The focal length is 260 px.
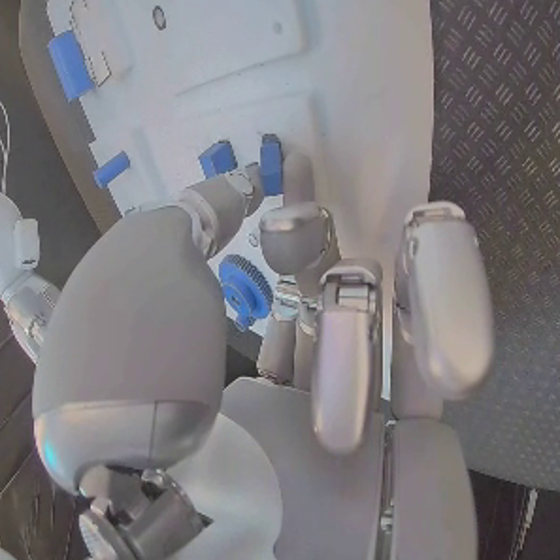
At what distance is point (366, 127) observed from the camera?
103 millimetres

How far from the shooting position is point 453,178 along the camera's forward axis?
0.102m

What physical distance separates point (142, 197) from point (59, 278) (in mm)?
898

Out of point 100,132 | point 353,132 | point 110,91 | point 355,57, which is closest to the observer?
point 355,57

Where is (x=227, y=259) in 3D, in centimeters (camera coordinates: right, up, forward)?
(-4.6, 1.4, 21.8)

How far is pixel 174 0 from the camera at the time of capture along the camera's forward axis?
0.099 metres

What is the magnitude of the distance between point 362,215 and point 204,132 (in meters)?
0.109

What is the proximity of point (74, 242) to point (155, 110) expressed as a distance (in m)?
0.951

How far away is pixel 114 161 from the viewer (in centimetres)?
21.3

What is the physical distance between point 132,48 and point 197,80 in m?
0.078

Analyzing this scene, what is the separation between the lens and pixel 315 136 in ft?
0.377

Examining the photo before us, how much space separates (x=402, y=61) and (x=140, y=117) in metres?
0.209

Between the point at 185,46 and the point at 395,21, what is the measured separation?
114mm

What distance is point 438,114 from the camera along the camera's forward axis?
3.52 inches

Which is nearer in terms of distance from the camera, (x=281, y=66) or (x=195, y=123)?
(x=281, y=66)

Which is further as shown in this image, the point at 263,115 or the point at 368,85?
the point at 263,115

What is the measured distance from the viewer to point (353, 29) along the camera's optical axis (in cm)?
8.0

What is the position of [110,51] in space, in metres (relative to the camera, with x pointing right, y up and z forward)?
(-0.131, 0.141, 0.136)

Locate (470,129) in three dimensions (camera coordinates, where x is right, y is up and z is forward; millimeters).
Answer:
(84, 48, 86)

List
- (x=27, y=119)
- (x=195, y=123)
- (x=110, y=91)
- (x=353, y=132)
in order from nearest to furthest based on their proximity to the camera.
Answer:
1. (x=353, y=132)
2. (x=195, y=123)
3. (x=110, y=91)
4. (x=27, y=119)

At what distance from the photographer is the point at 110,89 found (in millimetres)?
189

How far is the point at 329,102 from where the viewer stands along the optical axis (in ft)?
0.344

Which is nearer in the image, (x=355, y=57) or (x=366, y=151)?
(x=355, y=57)
